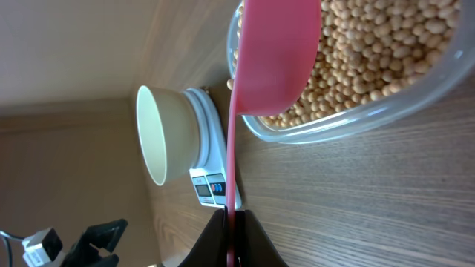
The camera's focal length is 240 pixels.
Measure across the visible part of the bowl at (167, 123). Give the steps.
Real size ≈ 14.0 cm
Edge pixels: (158, 88), (178, 177)
Size in the image = √((178 − 158)² + (177 − 88)²) = 91 px
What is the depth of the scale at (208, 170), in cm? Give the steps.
Real size ≈ 21.5 cm
Edge pixels: (201, 89), (211, 206)
Size in the image = √((211 − 201)² + (206 − 89)²) = 117 px
Depth = focal length × real size / size in the image = 240 × 21.5 / 117 = 44.1 cm
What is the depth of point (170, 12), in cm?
51.9
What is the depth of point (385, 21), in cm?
13.8
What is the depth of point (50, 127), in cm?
99.3
